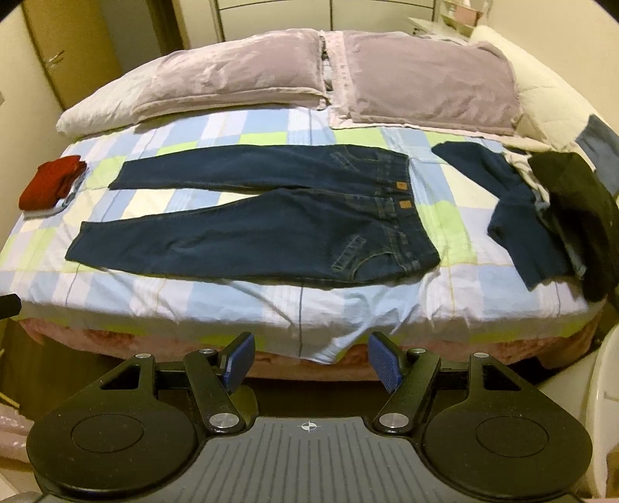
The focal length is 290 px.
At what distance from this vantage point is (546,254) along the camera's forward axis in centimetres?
48.4

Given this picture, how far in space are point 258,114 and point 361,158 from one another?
429 millimetres

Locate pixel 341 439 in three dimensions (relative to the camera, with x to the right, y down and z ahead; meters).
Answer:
(0.006, 0.036, 0.053)

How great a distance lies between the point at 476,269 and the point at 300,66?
84.3 cm

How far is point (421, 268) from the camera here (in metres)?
0.499

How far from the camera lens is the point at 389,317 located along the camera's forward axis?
0.486 m

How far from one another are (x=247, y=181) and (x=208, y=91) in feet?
1.579

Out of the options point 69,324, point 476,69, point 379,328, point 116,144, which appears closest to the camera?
point 379,328

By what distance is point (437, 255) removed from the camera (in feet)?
1.646

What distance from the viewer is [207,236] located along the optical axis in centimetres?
57.4

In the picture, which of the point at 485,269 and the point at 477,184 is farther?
the point at 477,184

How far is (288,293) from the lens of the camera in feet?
1.695

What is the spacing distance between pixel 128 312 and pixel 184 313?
141 mm

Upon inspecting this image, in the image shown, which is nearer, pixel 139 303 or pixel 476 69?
pixel 139 303

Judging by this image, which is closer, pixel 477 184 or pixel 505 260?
pixel 505 260

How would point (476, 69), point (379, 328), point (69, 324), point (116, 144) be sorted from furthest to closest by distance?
point (116, 144) → point (476, 69) → point (69, 324) → point (379, 328)

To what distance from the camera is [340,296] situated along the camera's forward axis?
50.7cm

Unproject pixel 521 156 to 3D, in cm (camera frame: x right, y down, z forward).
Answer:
(59.4, -32.0, 61.7)

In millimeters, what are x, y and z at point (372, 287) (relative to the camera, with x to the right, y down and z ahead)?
(109, 32, 512)

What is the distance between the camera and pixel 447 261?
52.8 centimetres

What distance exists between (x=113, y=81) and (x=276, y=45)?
0.906 m

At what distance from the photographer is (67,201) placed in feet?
2.336

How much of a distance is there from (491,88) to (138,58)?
133.35 inches
